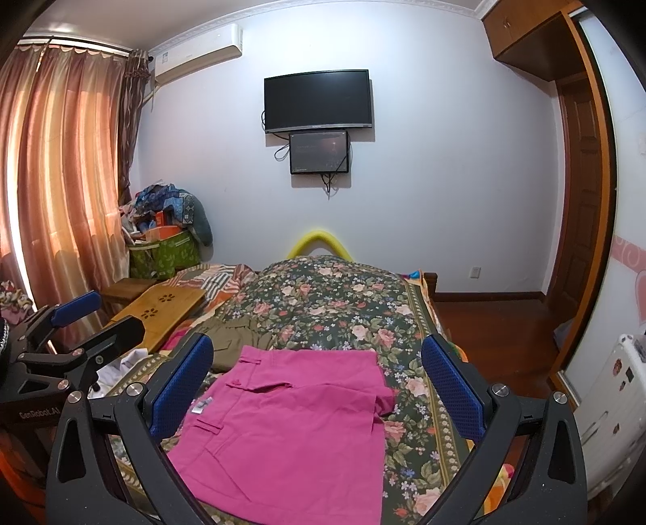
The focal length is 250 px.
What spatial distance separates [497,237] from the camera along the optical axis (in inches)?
61.45

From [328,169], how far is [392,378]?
136.7 centimetres

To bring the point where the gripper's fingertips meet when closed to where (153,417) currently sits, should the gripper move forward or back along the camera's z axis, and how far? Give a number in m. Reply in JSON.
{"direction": "back", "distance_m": 0.071}

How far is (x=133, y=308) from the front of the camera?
2.826 feet

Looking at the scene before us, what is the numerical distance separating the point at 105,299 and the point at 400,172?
209.1cm

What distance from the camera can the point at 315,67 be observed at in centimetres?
133.7

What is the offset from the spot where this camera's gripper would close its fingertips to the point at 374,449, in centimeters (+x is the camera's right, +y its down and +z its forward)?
(8.6, 23.4, 16.2)

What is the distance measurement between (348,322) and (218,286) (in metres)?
0.795

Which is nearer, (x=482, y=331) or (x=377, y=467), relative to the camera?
(x=377, y=467)

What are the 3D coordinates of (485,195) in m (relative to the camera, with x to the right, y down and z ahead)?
(1.240, -0.533, 1.471)

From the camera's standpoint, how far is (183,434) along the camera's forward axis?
0.290 m

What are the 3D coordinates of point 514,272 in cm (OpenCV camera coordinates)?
(168.6, 4.2, 162.8)

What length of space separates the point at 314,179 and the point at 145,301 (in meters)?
1.289

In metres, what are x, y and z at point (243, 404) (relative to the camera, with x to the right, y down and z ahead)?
(-0.123, 0.230, 0.364)

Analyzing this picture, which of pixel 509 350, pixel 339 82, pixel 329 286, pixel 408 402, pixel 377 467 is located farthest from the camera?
pixel 339 82

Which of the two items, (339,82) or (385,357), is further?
(339,82)

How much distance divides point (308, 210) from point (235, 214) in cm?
56.9

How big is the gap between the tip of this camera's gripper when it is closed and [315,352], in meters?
0.450

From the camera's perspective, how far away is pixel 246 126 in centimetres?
156.4

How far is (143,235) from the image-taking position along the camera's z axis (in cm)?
153.8

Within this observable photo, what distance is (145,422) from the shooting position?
2.10 inches

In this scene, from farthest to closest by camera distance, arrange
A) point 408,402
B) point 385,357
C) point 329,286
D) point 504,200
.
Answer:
point 504,200, point 329,286, point 385,357, point 408,402

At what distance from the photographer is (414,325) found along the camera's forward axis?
0.622 metres

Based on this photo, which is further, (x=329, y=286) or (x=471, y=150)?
(x=471, y=150)

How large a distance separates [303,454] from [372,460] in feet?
0.320

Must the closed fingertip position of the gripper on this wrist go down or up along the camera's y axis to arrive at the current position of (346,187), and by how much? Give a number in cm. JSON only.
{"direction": "up", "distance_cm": 58.3}

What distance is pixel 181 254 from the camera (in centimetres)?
168.3
